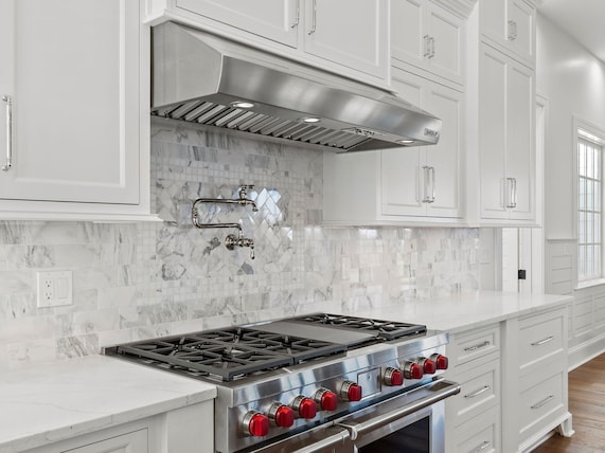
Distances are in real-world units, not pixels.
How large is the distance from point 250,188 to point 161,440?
4.11 ft

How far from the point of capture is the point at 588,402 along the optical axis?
441 cm

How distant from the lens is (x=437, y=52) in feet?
10.0

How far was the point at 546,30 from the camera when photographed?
198 inches

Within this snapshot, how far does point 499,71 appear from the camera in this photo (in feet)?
11.5

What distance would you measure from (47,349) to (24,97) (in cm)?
80

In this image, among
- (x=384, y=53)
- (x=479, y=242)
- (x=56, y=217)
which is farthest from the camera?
(x=479, y=242)

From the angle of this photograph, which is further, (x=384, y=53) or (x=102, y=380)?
(x=384, y=53)

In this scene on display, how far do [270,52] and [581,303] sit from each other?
15.9 ft

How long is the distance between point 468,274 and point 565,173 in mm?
2076

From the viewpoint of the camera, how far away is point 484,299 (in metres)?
3.54

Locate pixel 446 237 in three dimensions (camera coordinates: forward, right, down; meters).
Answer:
(3.77, 0.92, 0.07)

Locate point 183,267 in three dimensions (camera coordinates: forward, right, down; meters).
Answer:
(2.24, -0.45, 0.15)

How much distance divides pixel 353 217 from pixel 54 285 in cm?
138

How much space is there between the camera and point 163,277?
2.17 meters

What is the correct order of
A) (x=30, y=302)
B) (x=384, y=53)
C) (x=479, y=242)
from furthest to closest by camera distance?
1. (x=479, y=242)
2. (x=384, y=53)
3. (x=30, y=302)

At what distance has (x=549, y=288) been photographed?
16.7 ft

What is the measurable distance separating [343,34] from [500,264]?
8.46 ft

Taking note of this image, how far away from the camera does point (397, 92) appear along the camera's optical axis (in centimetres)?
274

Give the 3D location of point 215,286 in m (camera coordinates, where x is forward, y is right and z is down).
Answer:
(2.35, -0.34, 0.24)

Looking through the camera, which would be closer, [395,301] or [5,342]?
[5,342]

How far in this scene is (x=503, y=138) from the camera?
3537 mm

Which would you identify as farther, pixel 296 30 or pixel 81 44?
pixel 296 30
